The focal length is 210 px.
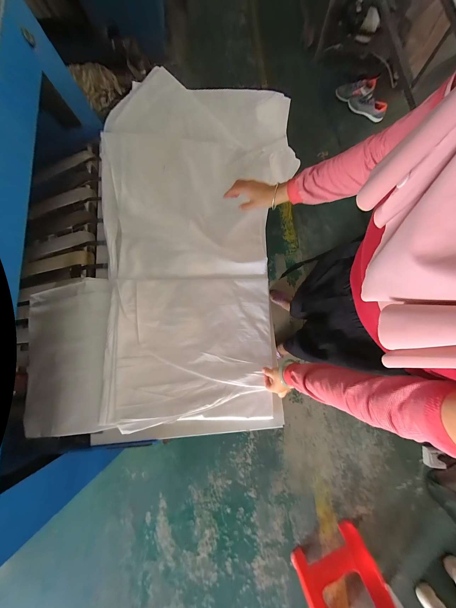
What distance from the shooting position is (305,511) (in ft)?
3.765

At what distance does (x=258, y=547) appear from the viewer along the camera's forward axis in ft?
3.579

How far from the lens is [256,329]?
25.30 inches

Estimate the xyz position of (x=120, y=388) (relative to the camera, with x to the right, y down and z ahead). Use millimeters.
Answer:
(-296, 233, 586)

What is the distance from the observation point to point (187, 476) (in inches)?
46.35

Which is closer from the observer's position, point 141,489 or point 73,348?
point 73,348

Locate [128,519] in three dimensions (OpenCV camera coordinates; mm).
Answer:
(-530, 1149, 1131)

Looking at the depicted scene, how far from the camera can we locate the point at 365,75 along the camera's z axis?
5.066 ft

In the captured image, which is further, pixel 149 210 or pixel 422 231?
pixel 149 210

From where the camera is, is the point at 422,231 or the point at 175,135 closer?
the point at 422,231

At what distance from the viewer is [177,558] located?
1.101 metres

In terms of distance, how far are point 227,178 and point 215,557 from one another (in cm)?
176.8

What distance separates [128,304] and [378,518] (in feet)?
5.352

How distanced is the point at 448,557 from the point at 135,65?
12.284 ft

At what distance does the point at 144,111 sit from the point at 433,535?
7.407 ft

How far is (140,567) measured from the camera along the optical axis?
109.1cm

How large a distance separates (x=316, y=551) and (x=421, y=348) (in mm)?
1535

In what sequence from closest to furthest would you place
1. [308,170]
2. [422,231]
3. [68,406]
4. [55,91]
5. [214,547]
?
1. [422,231]
2. [308,170]
3. [68,406]
4. [55,91]
5. [214,547]

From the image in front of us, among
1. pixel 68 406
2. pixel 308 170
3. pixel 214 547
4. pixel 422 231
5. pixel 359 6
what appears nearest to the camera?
pixel 422 231

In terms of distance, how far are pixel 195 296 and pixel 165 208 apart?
28.6cm

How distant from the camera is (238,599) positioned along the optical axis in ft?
3.417

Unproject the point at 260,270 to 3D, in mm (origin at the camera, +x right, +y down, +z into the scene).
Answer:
(102, -104, 660)

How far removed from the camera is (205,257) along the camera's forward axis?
0.638 m
